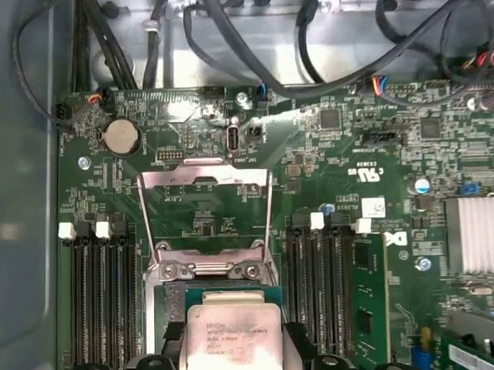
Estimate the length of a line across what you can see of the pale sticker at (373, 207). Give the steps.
True size ≈ 1.3 cm
Edges: (361, 207), (385, 207)
Size in pixels = 385 − 361 = 24 px
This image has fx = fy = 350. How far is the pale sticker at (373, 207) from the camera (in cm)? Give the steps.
Distance from the camera = focal length × true size / size in pixels = 350 × 1.3 / 24 = 19.0 cm
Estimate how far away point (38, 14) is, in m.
0.18
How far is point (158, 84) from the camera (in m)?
0.22
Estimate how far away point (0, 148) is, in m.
0.16
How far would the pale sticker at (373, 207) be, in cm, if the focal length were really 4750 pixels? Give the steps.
Distance from the camera = focal length × true size / size in pixels = 4750 × 1.3 / 24 = 257.3 cm
